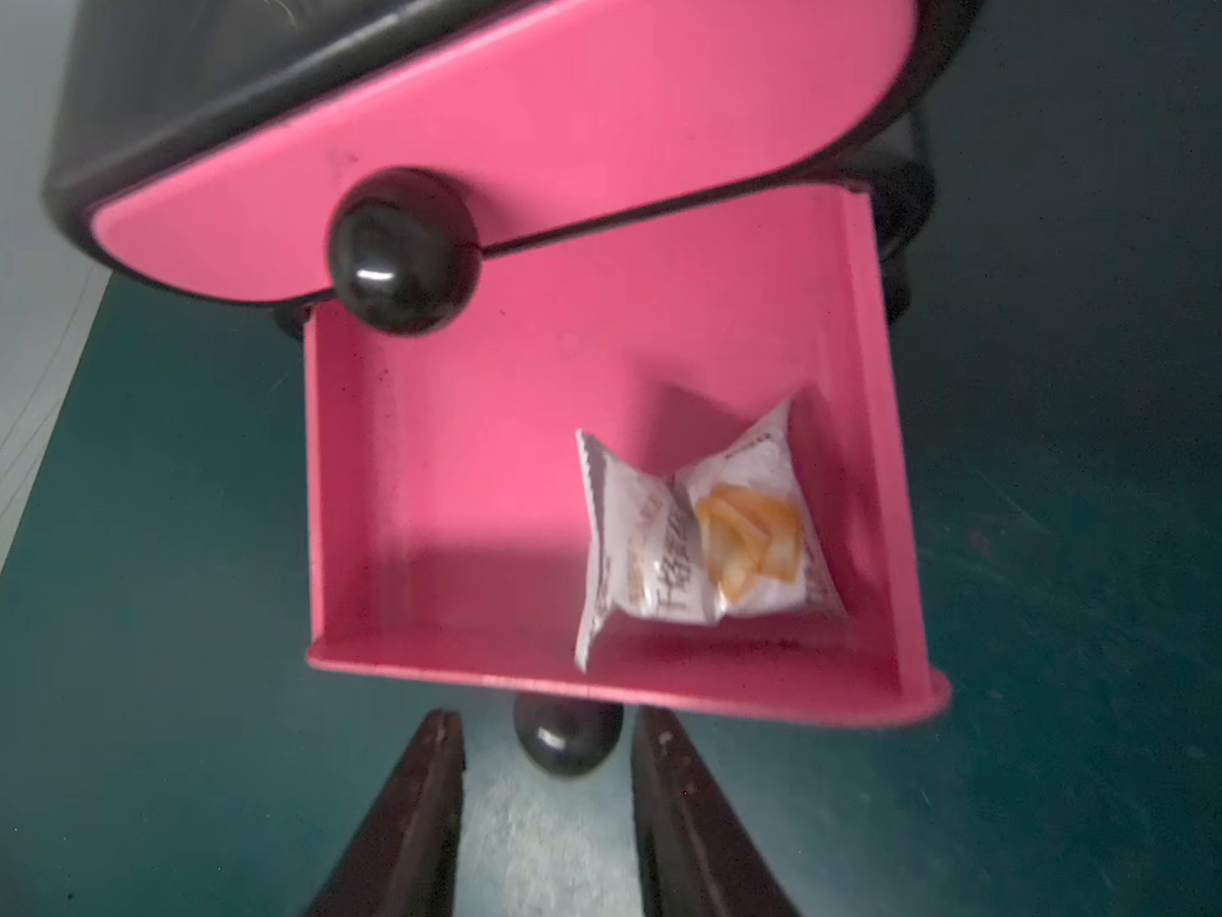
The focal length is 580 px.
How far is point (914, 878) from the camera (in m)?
0.180
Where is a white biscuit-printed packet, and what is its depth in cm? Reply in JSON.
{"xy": [706, 550], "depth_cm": 13.6}
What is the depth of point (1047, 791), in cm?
17.1
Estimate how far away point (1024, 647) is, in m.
0.179
